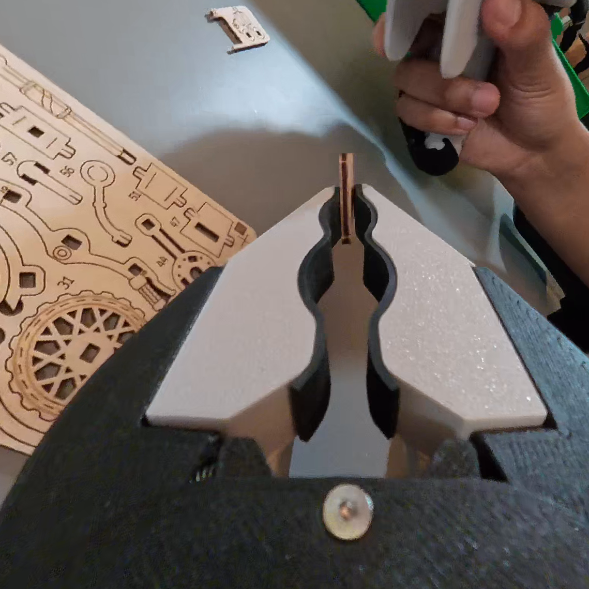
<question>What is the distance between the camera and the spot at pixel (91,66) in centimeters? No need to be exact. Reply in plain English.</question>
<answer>Along the camera's viewing axis, the spot at pixel (91,66) is 15cm out.</answer>
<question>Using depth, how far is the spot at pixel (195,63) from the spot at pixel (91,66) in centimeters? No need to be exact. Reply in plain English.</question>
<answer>Between the spot at pixel (195,63) and the spot at pixel (91,66), the distance is 5cm.</answer>
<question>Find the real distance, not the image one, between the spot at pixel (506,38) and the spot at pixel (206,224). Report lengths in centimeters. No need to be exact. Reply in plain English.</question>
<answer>Measured point to point, the spot at pixel (506,38) and the spot at pixel (206,224) are 14cm apart.</answer>
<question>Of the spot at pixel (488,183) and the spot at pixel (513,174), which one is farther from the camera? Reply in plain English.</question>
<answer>Looking at the spot at pixel (513,174) and the spot at pixel (488,183), the one further back is the spot at pixel (488,183).</answer>
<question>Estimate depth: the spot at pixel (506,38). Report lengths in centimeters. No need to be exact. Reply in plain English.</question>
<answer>The distance from the camera to the spot at pixel (506,38) is 15cm.</answer>
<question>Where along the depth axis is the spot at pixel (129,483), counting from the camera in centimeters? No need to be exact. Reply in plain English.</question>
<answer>As far as I can tell, the spot at pixel (129,483) is 7cm from the camera.</answer>
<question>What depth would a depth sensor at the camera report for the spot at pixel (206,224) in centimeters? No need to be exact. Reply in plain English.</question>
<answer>The spot at pixel (206,224) sits 16cm from the camera.</answer>
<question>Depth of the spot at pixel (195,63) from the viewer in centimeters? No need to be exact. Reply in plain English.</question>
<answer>The spot at pixel (195,63) has a depth from the camera of 18cm.</answer>
